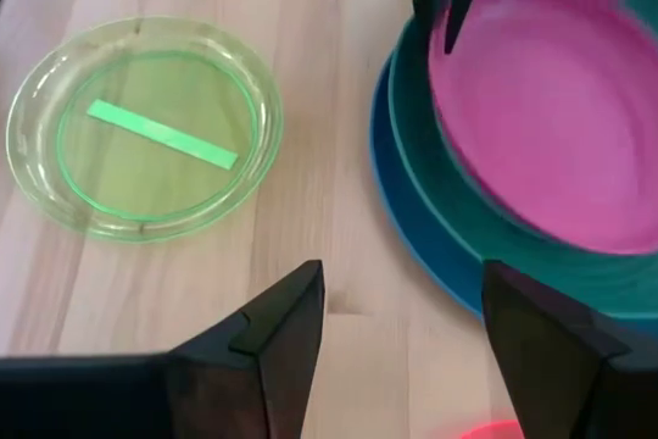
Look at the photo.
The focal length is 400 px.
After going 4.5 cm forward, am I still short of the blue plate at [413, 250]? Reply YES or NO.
YES
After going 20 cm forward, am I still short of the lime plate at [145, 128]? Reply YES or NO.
NO
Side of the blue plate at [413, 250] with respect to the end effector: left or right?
Easy: right.
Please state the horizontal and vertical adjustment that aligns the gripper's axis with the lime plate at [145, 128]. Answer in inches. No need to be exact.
It's 6 in to the left and 1 in up.
